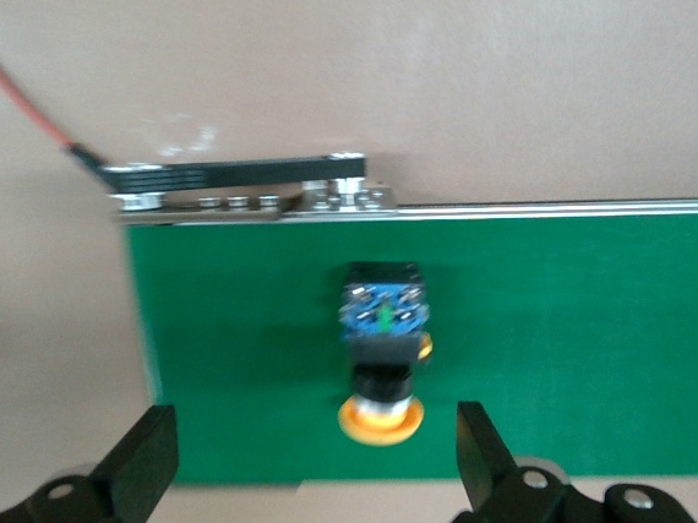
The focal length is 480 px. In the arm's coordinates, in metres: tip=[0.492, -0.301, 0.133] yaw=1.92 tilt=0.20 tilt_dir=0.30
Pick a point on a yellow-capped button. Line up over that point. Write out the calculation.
Yellow-capped button: pixel (382, 346)
Going straight down, the gripper lands at: (329, 320)
Gap right in the image ≈ 0.025 m
Gap up in the image ≈ -0.001 m
Image right, in the arm's axes = (cos(yaw), sin(yaw)) = (cos(1.92), sin(1.92)) = (-0.342, 0.940)
Image up, in the arm's axes = (-sin(yaw), cos(yaw)) = (-0.940, -0.342)
Move = gap right × image right + gap up × image up = 0.025 × (-0.342, 0.940) + (-0.001) × (-0.940, -0.342) = (-0.008, 0.024) m
Goal = tip + move = (0.492, -0.301) + (-0.008, 0.024) = (0.484, -0.277) m
Length of the move = √((-0.008)² + 0.024²) = 0.025 m
Lined up before moving (within 0.02 m)? 0.025 ≥ 0.02, so no
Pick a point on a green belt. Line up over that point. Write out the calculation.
Green belt: pixel (590, 339)
Going straight down, the gripper lands at: (329, 320)
Gap right in the image ≈ 0.130 m
Gap up in the image ≈ -0.013 m
Image right, in the arm's axes = (cos(yaw), sin(yaw)) = (cos(1.92), sin(1.92)) = (-0.342, 0.940)
Image up, in the arm's axes = (-sin(yaw), cos(yaw)) = (-0.940, -0.342)
Move = gap right × image right + gap up × image up = 0.130 × (-0.342, 0.940) + (-0.013) × (-0.940, -0.342) = (-0.032, 0.127) m
Goal = tip + move = (0.492, -0.301) + (-0.032, 0.127) = (0.460, -0.174) m
Length of the move = √((-0.032)² + 0.127²) = 0.131 m
Lined up before moving (within 0.02 m)? 0.131 ≥ 0.02, so no
